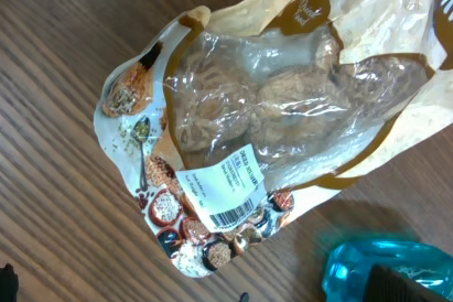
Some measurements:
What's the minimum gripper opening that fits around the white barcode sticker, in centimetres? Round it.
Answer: About 4 cm
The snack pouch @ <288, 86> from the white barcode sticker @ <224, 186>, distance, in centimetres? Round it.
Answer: About 5 cm
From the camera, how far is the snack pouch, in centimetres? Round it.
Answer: About 15 cm
